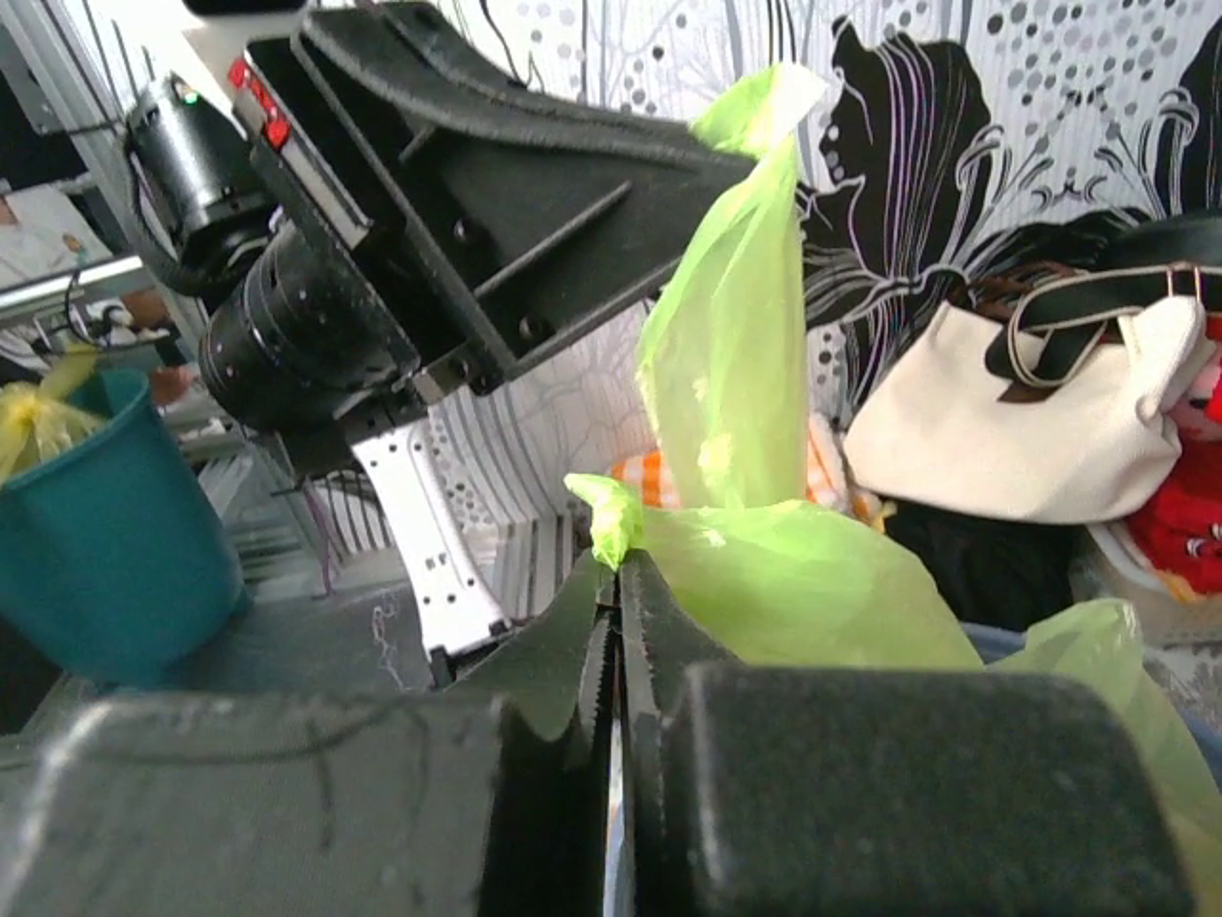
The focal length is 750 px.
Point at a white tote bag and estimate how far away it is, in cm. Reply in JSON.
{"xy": [1083, 453], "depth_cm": 58.0}
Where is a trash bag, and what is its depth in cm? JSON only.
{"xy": [41, 428], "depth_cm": 71.3}
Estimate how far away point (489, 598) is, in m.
0.549
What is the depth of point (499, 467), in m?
0.883
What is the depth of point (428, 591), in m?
0.535
